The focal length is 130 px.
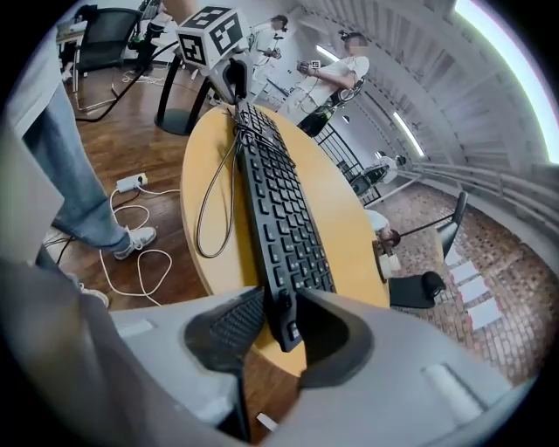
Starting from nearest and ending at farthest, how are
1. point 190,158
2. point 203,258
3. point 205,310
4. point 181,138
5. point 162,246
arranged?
1. point 205,310
2. point 203,258
3. point 190,158
4. point 162,246
5. point 181,138

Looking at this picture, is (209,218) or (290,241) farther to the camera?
(290,241)

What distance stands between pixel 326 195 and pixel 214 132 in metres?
0.316

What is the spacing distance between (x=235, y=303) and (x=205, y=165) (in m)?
0.149

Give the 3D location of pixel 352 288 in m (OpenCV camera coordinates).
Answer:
(0.152, 0.141, 0.243)

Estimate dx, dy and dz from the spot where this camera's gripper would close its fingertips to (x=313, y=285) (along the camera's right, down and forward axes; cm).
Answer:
(4.3, 1.7, 3.1)

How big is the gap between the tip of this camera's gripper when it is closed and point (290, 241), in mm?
49

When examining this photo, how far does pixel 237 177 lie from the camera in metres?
0.164

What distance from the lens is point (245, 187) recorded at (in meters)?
0.142

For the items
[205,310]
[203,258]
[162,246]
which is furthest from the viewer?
[162,246]

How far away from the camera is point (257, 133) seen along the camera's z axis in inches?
7.64

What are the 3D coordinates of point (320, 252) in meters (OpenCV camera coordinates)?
(0.055, 0.042, 0.173)

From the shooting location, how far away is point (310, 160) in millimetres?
433

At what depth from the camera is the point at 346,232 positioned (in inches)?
13.91

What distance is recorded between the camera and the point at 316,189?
0.337 metres

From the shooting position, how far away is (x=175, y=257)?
0.674 meters

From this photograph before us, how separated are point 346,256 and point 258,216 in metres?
0.249

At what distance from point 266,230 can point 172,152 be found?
144.4 centimetres

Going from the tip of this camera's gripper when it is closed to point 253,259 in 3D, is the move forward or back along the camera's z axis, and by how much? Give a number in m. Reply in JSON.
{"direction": "forward", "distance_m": 0.024}

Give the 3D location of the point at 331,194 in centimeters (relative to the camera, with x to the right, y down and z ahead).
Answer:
(16.9, -9.3, 41.7)

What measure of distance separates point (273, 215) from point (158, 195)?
3.510 feet

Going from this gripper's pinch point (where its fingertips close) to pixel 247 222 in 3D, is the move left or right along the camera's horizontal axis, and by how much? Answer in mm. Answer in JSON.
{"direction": "left", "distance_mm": 30}

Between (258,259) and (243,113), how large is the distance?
26.2 centimetres

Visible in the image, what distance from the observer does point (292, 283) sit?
0.120 meters

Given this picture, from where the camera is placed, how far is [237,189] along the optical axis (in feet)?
0.511

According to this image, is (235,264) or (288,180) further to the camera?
(288,180)
